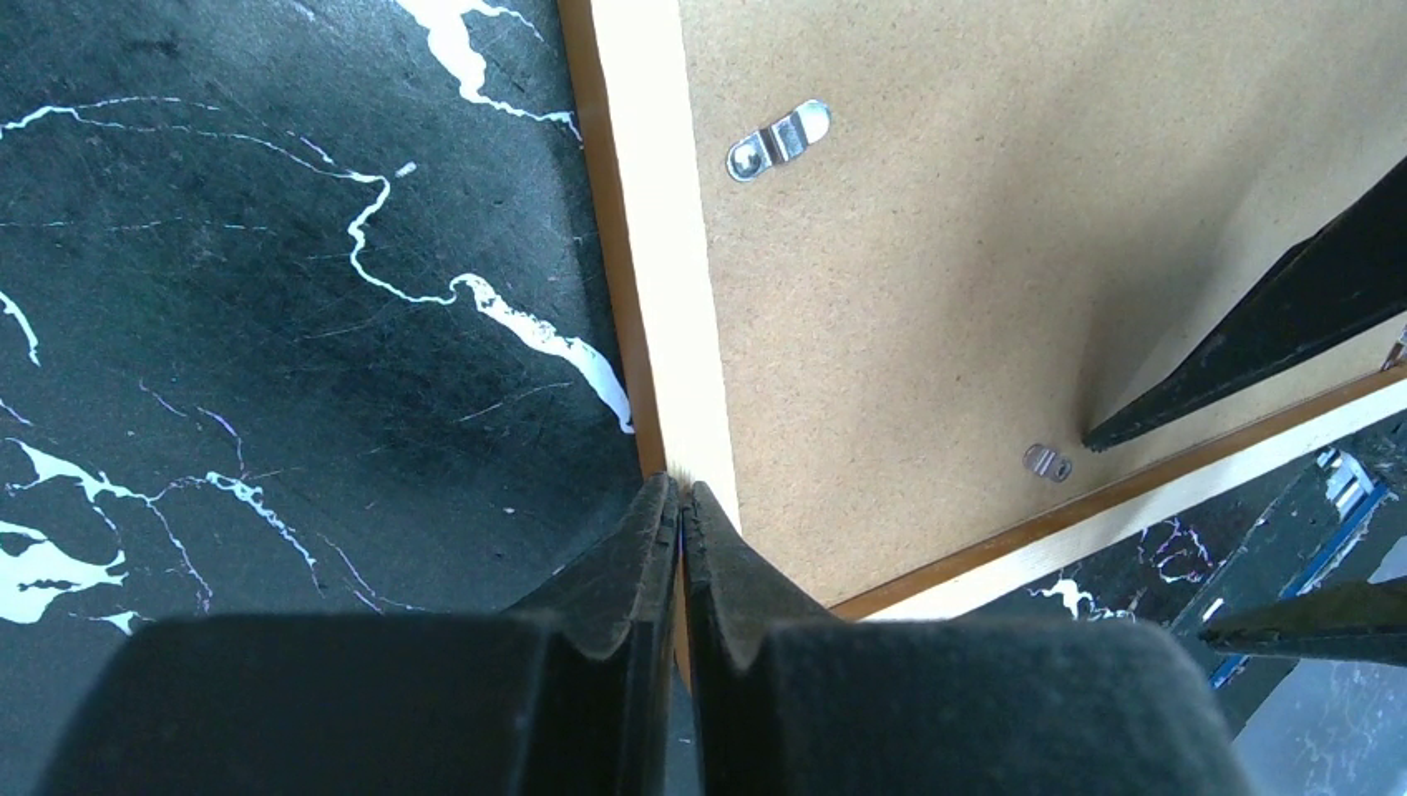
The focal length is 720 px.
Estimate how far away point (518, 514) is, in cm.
15.9
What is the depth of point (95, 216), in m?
0.111
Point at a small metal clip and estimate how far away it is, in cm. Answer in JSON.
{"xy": [778, 141], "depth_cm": 14.2}
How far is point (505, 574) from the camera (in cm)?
16.3
